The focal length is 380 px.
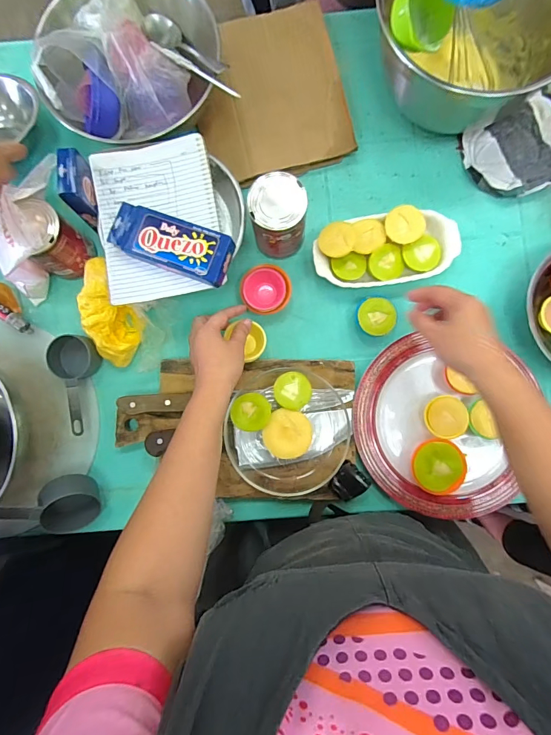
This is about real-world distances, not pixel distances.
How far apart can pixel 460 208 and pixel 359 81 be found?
0.249 meters

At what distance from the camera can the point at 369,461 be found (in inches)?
20.21

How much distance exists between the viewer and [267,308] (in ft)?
1.740

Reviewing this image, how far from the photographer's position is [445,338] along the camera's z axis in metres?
0.391

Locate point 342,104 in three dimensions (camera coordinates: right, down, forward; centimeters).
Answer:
(9.9, -38.7, 55.8)

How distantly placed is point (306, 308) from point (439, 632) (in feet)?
1.388

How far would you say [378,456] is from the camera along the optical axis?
1.688 ft

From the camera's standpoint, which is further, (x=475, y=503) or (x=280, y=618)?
(x=475, y=503)

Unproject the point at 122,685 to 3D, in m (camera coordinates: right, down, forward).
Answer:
(-0.094, 0.195, 0.232)

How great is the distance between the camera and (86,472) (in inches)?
21.19

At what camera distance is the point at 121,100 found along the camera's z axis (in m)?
0.506

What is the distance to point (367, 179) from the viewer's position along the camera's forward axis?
57.1 centimetres

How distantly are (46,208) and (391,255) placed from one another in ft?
1.475

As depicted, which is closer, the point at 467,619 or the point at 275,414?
the point at 467,619

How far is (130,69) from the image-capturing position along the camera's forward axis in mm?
481

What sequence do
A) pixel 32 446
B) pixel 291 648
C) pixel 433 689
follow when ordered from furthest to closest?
pixel 32 446
pixel 291 648
pixel 433 689

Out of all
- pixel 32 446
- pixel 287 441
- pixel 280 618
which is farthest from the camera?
pixel 32 446

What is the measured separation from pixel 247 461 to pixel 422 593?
0.988 feet

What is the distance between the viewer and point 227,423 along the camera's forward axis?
0.498 meters

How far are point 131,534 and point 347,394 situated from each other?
315 millimetres

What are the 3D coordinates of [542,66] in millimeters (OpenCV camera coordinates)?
(363, -409, 514)

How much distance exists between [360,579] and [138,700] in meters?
0.153

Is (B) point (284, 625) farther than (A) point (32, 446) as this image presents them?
No
